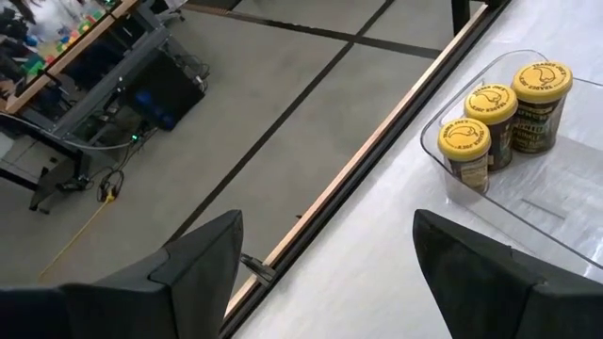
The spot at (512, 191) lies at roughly 37.0 cm from the camera.
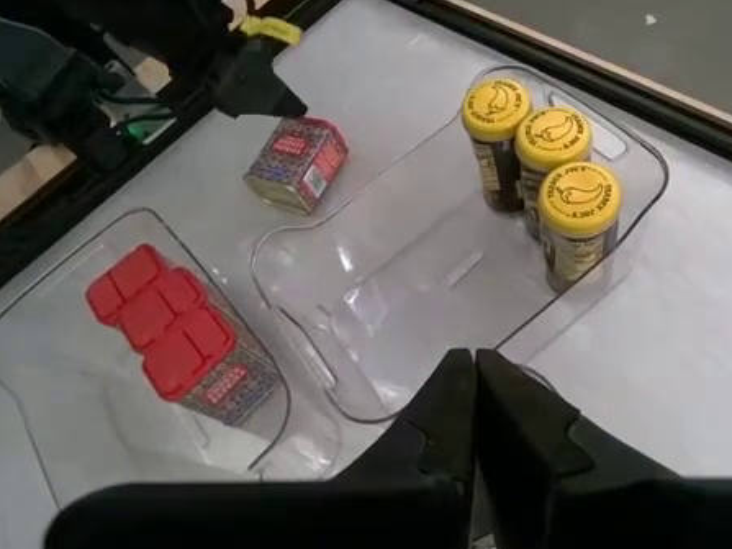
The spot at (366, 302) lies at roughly 46.6 cm from the camera.
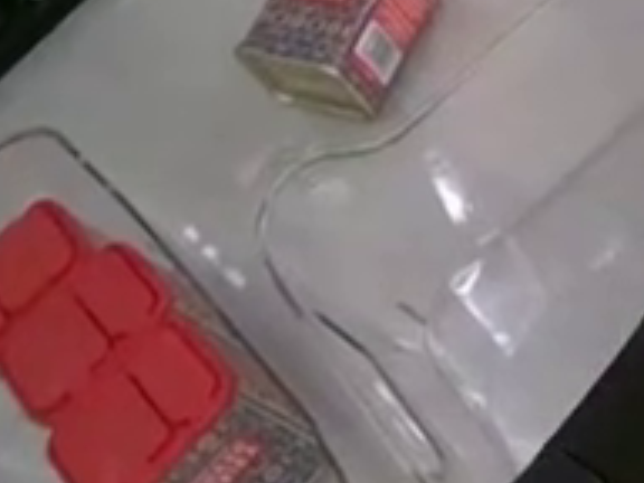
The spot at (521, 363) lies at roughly 44.3 cm from the camera.
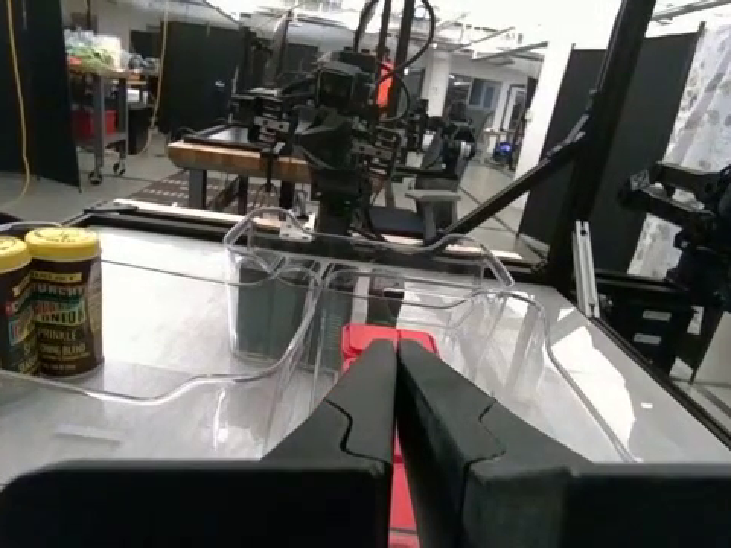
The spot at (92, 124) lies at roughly 409.5 cm from the camera.
